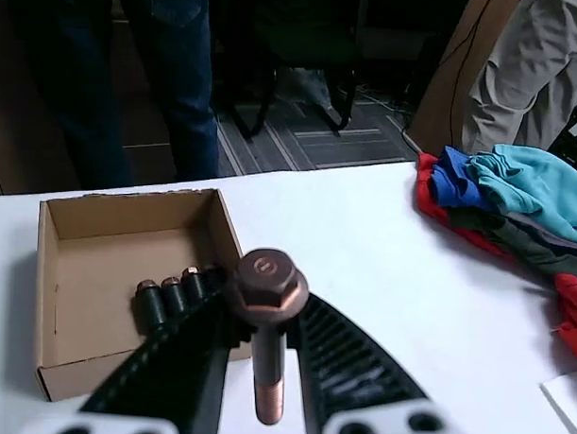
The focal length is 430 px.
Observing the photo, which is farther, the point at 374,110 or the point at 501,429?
the point at 374,110

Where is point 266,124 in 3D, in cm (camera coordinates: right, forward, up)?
(-9.8, 191.9, 41.6)

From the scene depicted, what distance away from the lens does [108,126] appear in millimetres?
954

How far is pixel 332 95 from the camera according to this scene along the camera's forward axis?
2169 mm

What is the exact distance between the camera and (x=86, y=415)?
0.247 feet

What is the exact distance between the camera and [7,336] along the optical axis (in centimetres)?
32.1

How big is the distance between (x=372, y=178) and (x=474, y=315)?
0.215m

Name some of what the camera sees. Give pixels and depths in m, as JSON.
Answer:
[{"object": "copper hex-head bolt", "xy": [268, 278], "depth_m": 0.117}, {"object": "cardboard box", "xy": [88, 216], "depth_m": 0.380}]

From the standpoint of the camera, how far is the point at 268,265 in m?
0.121

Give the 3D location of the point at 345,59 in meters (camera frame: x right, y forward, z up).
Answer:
(0.205, 1.553, 0.571)

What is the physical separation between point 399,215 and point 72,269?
364 mm

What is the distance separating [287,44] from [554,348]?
131.3cm

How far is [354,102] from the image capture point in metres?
2.254

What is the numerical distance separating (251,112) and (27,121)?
98.7 cm

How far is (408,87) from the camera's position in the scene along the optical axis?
230.3 cm

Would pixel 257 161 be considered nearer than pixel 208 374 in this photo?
No

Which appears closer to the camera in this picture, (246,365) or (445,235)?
(246,365)

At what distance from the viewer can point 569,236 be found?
46.5 centimetres
